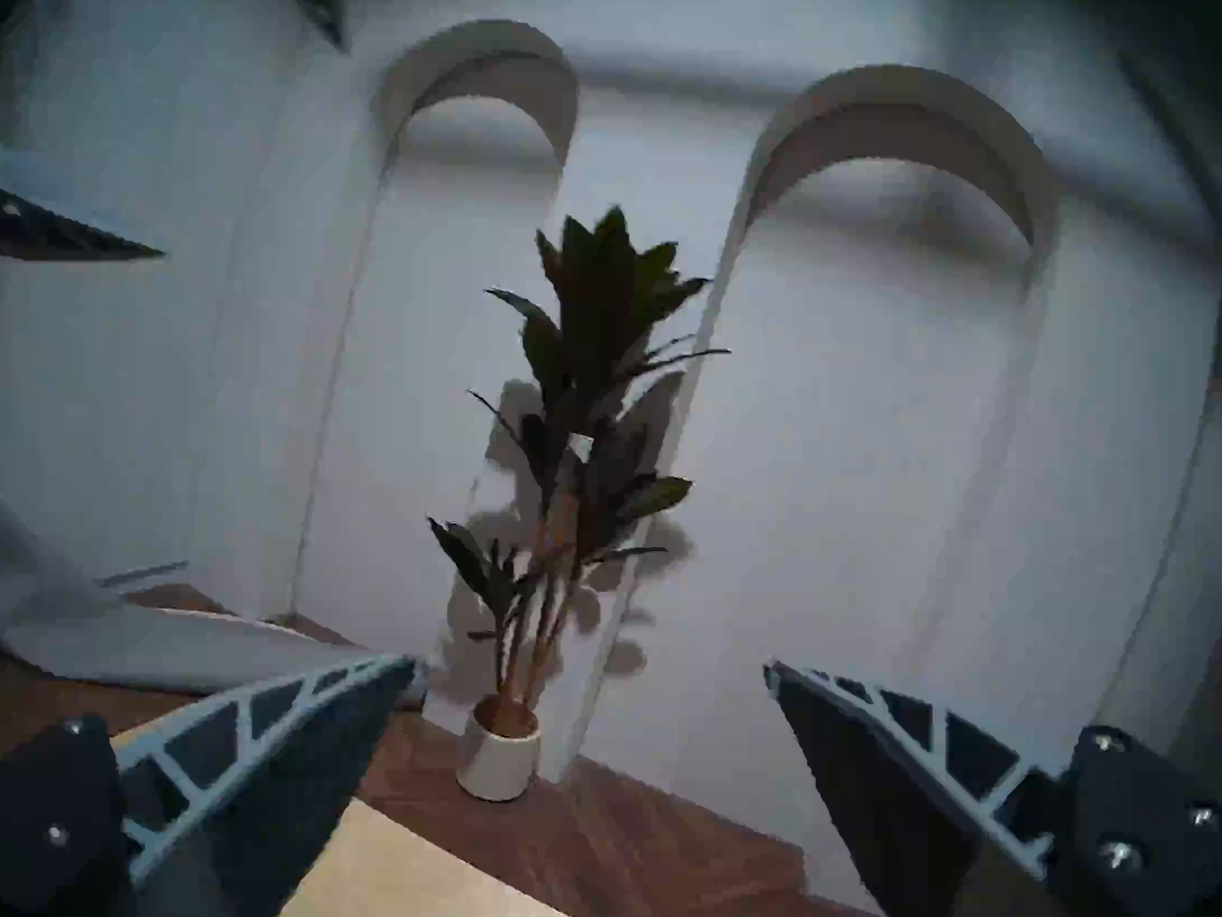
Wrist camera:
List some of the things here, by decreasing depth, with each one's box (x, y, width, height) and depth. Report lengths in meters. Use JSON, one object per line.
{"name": "white plant pot", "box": [457, 714, 84, 87], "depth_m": 1.436}
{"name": "green potted plant", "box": [429, 207, 296, 593], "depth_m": 1.360}

